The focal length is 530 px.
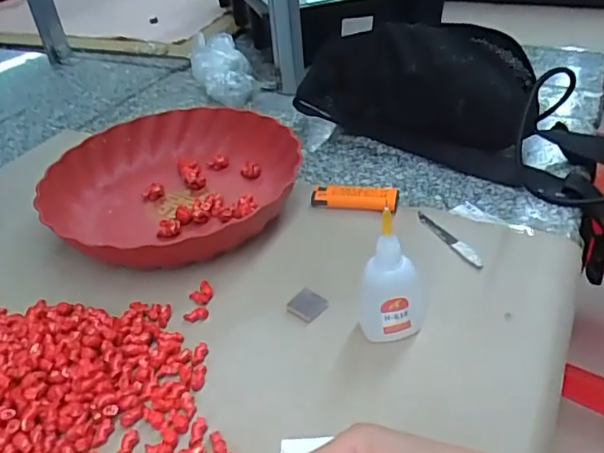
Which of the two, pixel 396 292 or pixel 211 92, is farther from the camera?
pixel 211 92

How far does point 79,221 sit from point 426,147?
35.7 cm

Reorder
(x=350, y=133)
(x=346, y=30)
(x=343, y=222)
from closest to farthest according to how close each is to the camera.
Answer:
(x=343, y=222) → (x=350, y=133) → (x=346, y=30)

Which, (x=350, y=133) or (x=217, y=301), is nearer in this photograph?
(x=217, y=301)

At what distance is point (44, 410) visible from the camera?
33.1cm

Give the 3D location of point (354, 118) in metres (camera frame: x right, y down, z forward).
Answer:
(0.058, -0.121, 0.591)

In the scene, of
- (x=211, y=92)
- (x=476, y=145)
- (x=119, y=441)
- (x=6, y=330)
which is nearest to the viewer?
(x=119, y=441)

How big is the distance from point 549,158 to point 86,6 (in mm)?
1424

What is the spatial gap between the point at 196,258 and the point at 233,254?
0.133ft

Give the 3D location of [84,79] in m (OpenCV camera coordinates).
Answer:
(-0.360, -0.243, 0.868)

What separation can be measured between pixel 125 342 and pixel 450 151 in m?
0.360

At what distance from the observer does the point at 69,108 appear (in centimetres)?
76.6

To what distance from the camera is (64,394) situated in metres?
0.340

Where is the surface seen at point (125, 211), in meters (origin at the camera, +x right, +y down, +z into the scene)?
(-0.182, -0.015, 0.539)

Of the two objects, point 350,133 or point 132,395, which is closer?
point 132,395

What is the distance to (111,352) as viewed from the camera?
0.366 meters

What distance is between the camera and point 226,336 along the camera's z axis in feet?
1.285

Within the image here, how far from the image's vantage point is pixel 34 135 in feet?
2.288

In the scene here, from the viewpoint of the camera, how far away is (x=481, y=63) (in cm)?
54.8

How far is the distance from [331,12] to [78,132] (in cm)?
40.4

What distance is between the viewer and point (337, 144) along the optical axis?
0.614 m

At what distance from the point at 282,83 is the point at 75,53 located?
471mm

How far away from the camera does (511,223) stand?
0.471m
